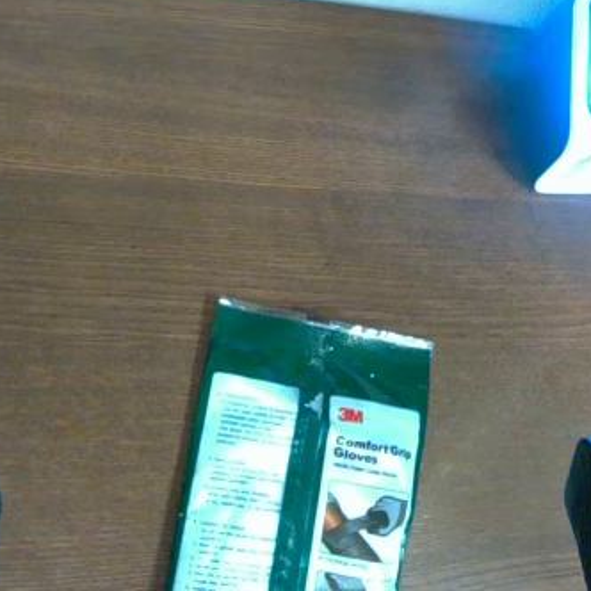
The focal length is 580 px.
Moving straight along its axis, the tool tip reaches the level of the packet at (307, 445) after 0.187 m.
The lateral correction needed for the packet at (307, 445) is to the right.
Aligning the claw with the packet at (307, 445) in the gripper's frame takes 0.012 m to the right and 0.167 m down.
